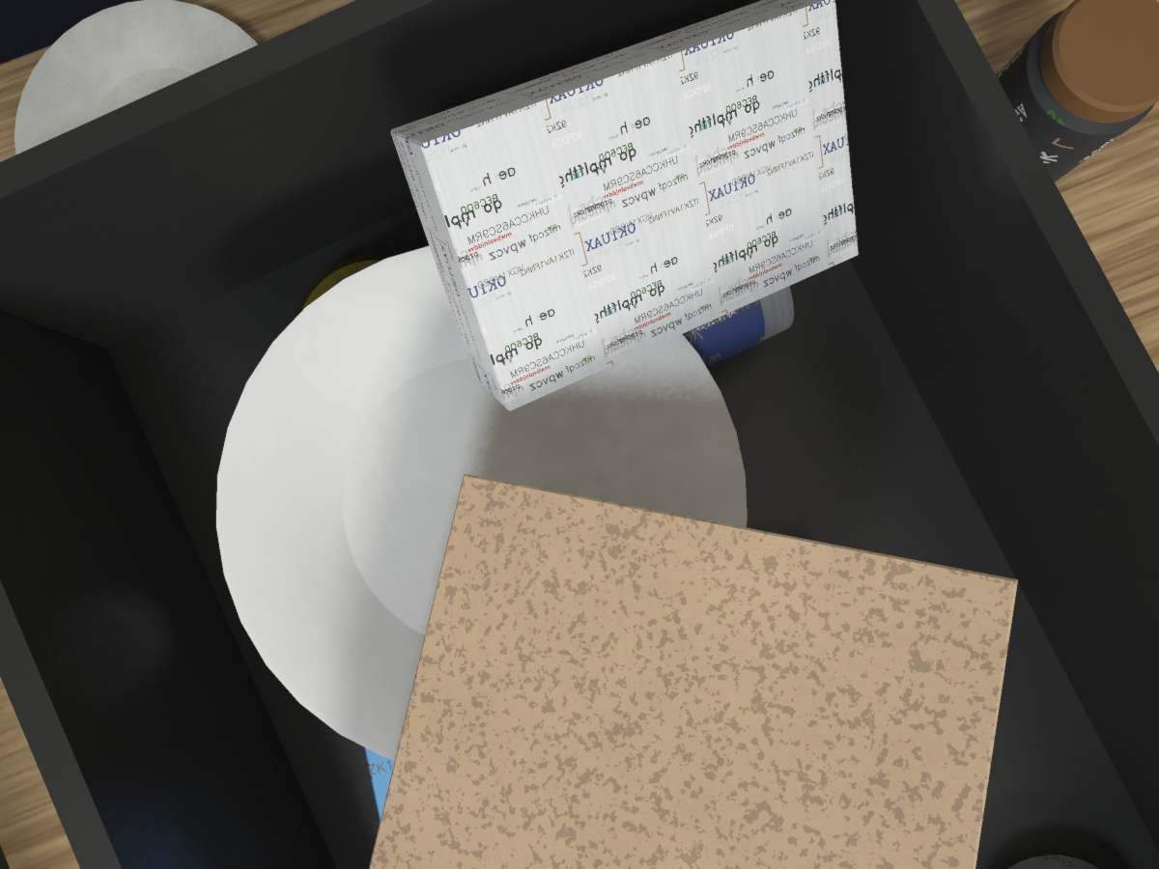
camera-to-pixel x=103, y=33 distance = 496 millimetres
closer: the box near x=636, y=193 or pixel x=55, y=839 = the box near x=636, y=193
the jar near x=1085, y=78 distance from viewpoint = 404 millimetres
